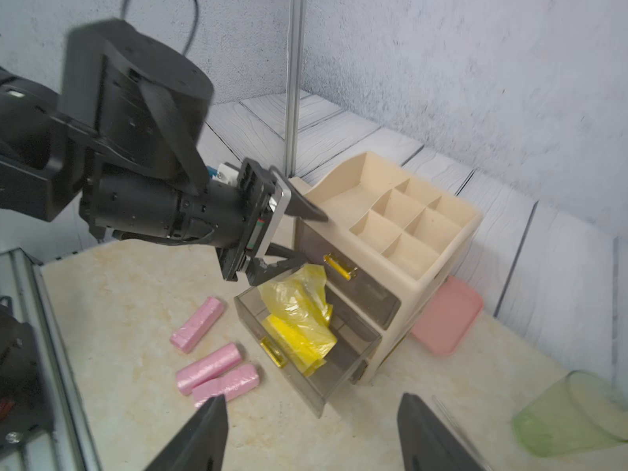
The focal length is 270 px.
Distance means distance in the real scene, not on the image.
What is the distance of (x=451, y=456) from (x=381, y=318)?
11.78 inches

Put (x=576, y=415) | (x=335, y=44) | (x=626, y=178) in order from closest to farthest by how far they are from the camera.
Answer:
(x=576, y=415) < (x=626, y=178) < (x=335, y=44)

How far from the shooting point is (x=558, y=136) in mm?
446

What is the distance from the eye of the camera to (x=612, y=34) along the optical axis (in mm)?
373

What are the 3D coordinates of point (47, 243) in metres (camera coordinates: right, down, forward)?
(-0.580, 0.016, 0.577)

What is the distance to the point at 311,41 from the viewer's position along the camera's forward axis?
2.326ft

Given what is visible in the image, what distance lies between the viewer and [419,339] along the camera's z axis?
20.24 inches

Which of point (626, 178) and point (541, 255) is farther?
point (541, 255)

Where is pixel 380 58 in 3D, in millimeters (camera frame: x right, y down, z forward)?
(147, -361, 598)

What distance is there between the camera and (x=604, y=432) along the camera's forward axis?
1.002 ft

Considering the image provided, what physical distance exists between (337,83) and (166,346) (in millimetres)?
675

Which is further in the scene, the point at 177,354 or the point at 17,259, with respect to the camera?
the point at 17,259

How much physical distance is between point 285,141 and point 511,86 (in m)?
0.599

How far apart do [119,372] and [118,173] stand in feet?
1.246

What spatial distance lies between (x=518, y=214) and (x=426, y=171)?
0.196 metres

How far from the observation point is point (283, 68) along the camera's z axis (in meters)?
0.755

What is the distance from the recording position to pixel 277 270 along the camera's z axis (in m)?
0.281

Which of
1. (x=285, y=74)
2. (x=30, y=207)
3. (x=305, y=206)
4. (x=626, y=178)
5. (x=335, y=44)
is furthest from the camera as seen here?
(x=285, y=74)

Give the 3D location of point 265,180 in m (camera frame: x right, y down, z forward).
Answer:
(-0.042, -0.043, 0.229)

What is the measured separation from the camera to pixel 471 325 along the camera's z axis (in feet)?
1.814

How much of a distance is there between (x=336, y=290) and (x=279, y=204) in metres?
0.202

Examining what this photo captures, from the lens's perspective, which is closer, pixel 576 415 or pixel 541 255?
pixel 576 415

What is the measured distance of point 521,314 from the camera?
0.557m
